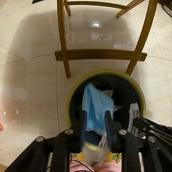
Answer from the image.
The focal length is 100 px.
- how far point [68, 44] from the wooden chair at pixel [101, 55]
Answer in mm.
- about 267 millimeters
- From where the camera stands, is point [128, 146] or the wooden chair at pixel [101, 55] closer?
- point [128, 146]
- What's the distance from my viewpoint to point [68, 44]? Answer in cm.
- about 54.0 centimeters
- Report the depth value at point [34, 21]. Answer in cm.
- about 57.0 centimeters
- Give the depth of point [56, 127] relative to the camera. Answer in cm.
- about 45.6 centimeters
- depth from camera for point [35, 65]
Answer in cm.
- about 50.9 centimeters
